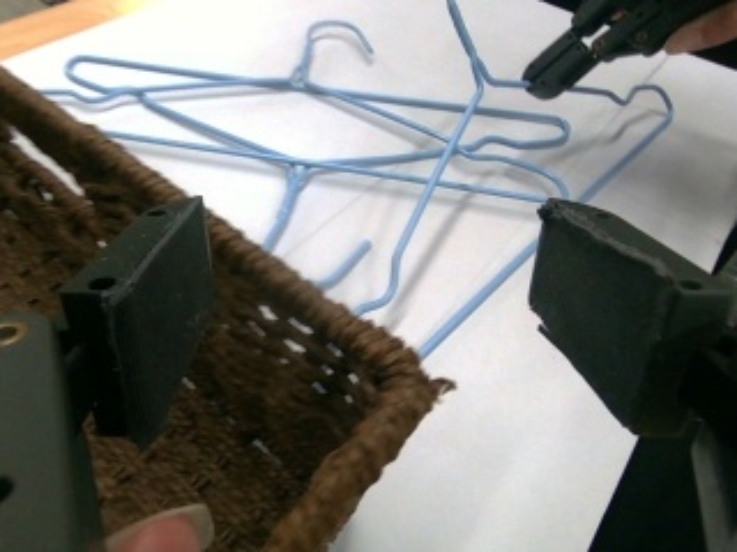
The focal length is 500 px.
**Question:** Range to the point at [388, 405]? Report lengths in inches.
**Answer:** 4.4

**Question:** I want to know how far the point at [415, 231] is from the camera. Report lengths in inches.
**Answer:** 12.3

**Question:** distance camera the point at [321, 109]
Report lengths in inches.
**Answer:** 15.0

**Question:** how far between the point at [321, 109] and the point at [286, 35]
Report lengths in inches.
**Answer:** 4.6

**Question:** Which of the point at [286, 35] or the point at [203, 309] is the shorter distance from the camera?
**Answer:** point at [203, 309]

